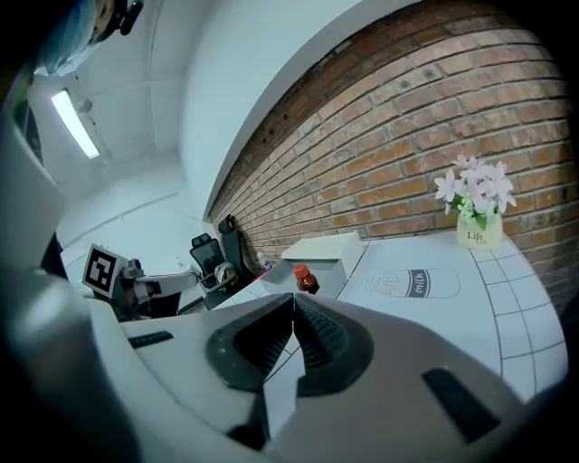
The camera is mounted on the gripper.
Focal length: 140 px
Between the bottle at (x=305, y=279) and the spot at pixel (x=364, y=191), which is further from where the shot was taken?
spot at pixel (x=364, y=191)
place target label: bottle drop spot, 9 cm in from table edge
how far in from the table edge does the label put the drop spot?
The label puts it 9 cm in from the table edge.
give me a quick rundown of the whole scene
A gripper is held over a white table that has a small red-capped bottle, a white box and a pot of pale flowers on it. A brick wall runs alongside, with black office chairs further back. Another device with a black-and-white square marker is off to the left.
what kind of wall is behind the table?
It's a bare brick wall, with a smooth white section above it.
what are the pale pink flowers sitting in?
A small yellowish pot
